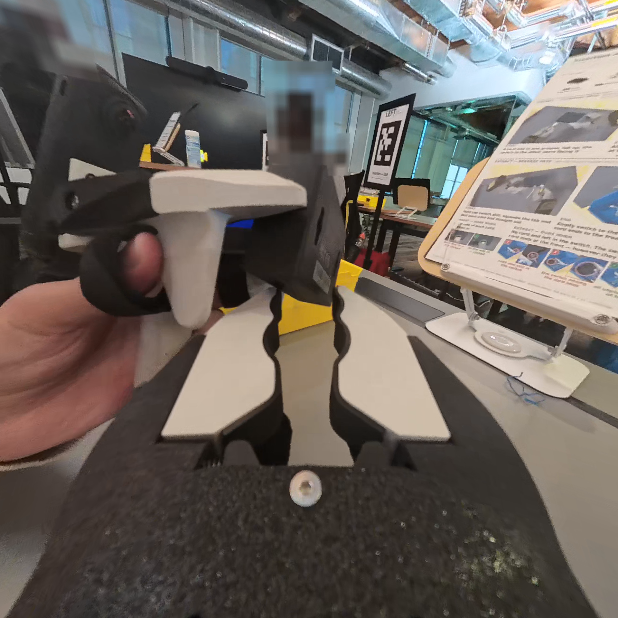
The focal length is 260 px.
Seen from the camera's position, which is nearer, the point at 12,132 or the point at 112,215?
the point at 112,215

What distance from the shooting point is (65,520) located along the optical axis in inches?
1.89

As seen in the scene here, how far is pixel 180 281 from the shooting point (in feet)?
0.349

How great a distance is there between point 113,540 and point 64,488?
0.251m

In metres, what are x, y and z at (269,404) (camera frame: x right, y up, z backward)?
(-0.011, -0.026, -0.070)

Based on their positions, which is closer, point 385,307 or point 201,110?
point 385,307

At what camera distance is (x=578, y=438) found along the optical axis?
304 millimetres

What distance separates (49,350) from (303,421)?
226 millimetres

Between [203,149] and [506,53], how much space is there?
4422 millimetres

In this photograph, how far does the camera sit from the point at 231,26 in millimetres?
3587

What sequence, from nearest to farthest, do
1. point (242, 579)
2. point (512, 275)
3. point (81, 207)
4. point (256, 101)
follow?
point (242, 579) < point (81, 207) < point (512, 275) < point (256, 101)

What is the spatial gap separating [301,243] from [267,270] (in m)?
0.017

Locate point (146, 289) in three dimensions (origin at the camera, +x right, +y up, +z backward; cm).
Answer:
(-7.0, 0.8, -11.1)

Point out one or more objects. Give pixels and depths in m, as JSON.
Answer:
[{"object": "yellow bin", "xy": [301, 314], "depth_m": 0.435}, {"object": "wooden stand", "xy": [433, 243], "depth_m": 0.472}]

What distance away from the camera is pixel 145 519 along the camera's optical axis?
4.5 centimetres

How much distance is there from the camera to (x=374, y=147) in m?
1.125

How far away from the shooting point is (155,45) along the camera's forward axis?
3.732 metres

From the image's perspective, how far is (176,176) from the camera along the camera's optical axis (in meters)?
0.089
